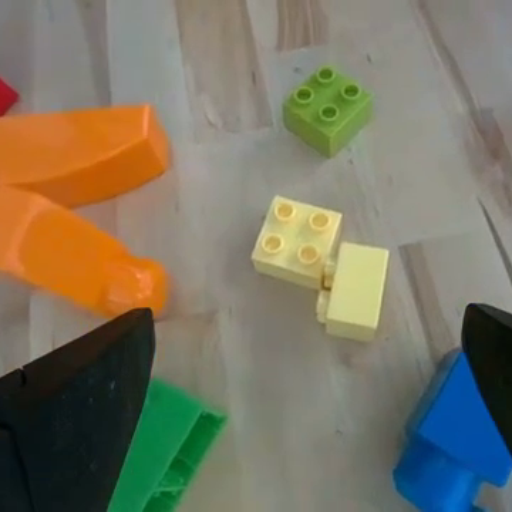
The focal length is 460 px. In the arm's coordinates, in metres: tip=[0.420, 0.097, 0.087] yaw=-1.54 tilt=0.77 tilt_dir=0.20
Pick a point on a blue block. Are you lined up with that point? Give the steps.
Blue block: pixel (457, 457)
Spot straight below the gripper: (337, 383)
Gap right in the picture ≈ 0.039 m
Gap up in the picture ≈ -0.028 m
Picture right, in the arm's axes = (cos(yaw), sin(yaw)) = (cos(-1.54), sin(-1.54)) = (0.031, -1.000)
Picture up, in the arm's axes = (-sin(yaw), cos(yaw)) = (1.000, 0.031)
Move = gap right × picture right + gap up × picture up = 0.039 × (0.031, -1.000) + (-0.028) × (1.000, 0.031) = (-0.027, -0.040) m
Target = tip + move = (0.420, 0.097) + (-0.027, -0.040) = (0.393, 0.057) m
Distance to move = √((-0.027)² + (-0.040)²) = 0.048 m
Lined up (within 0.02 m)? 0.048 ≥ 0.02, so no
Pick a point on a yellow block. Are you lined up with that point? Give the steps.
Yellow block: pixel (299, 233)
Spot straight below the gripper: (337, 383)
Gap right in the picture ≈ -0.012 m
Gap up in the picture ≈ 0.060 m
Picture right, in the arm's axes = (cos(yaw), sin(yaw)) = (cos(-1.54), sin(-1.54)) = (0.031, -1.000)
Picture up, in the arm's axes = (-sin(yaw), cos(yaw)) = (1.000, 0.031)
Move = gap right × picture right + gap up × picture up = -0.012 × (0.031, -1.000) + 0.060 × (1.000, 0.031) = (0.060, 0.014) m
Target = tip + move = (0.420, 0.097) + (0.060, 0.014) = (0.480, 0.111) m
Distance to move = √(0.060² + 0.014²) = 0.062 m
Lined up (within 0.02 m)? 0.062 ≥ 0.02, so no
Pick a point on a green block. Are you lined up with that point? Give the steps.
Green block: pixel (327, 107)
Spot straight below the gripper: (337, 383)
Gap right in the picture ≈ 0.003 m
Gap up in the picture ≈ 0.124 m
Picture right, in the arm's axes = (cos(yaw), sin(yaw)) = (cos(-1.54), sin(-1.54)) = (0.031, -1.000)
Picture up, in the arm's axes = (-sin(yaw), cos(yaw)) = (1.000, 0.031)
Move = gap right × picture right + gap up × picture up = 0.003 × (0.031, -1.000) + 0.124 × (1.000, 0.031) = (0.124, 0.001) m
Target = tip + move = (0.420, 0.097) + (0.124, 0.001) = (0.544, 0.098) m
Distance to move = √(0.124² + 0.001²) = 0.124 m
Lined up (within 0.02 m)? 0.124 ≥ 0.02, so no
